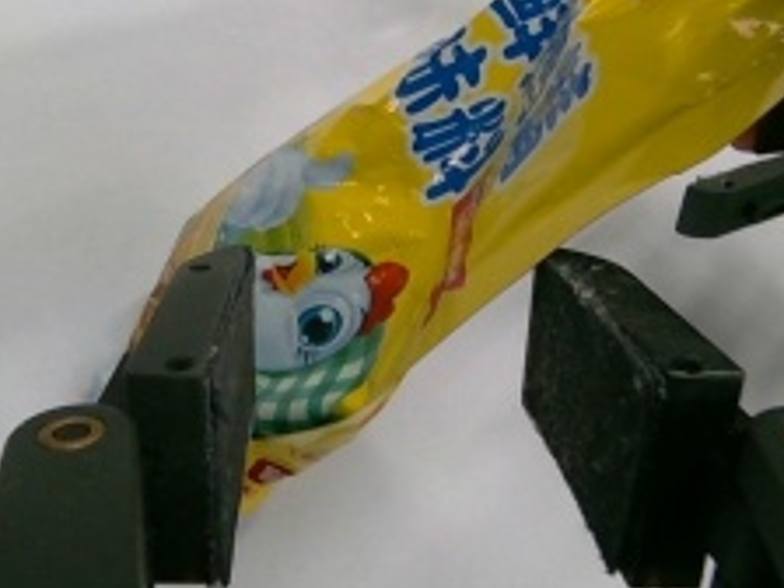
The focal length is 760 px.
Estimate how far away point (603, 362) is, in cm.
8.4
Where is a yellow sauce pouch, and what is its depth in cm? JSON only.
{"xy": [659, 26], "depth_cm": 13.8}
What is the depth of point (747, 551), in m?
0.070
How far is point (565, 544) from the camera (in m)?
0.279
